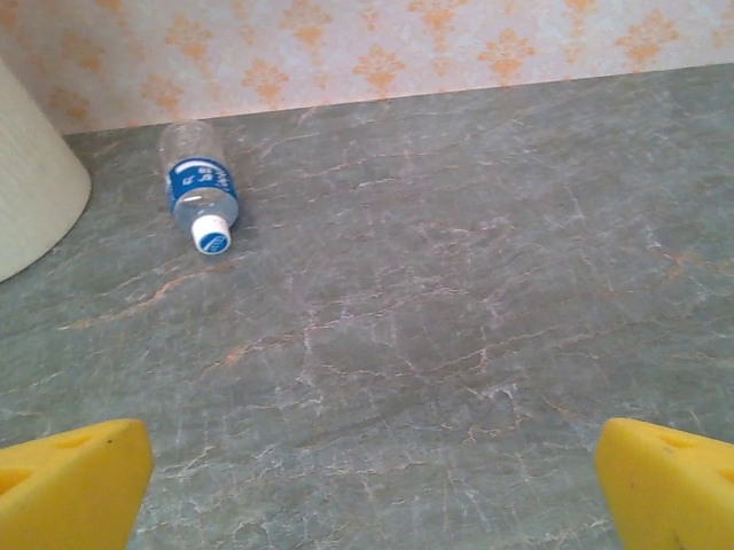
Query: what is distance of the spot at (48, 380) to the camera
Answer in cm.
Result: 37.9 cm.
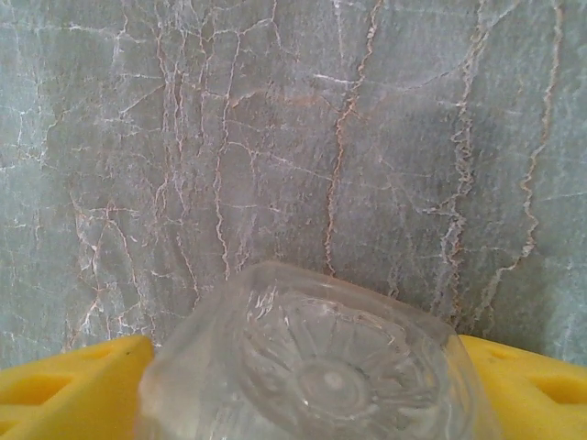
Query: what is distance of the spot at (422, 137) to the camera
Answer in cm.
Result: 8.9 cm.
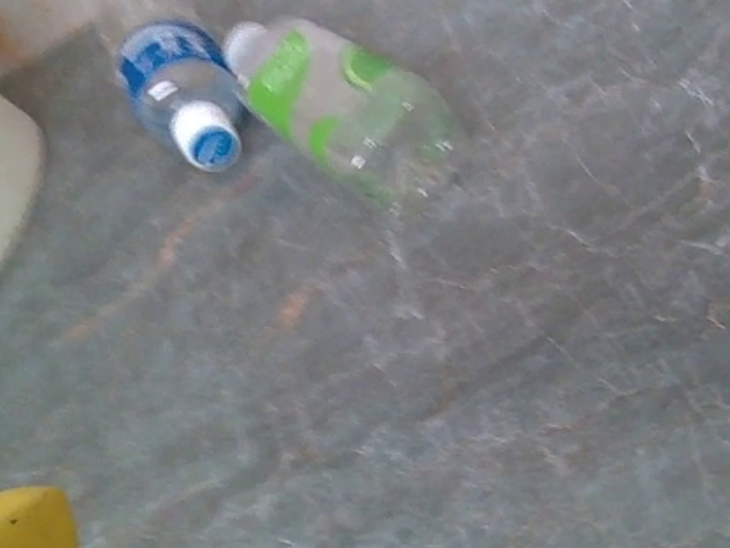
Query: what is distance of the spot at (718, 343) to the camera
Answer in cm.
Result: 22.9 cm.
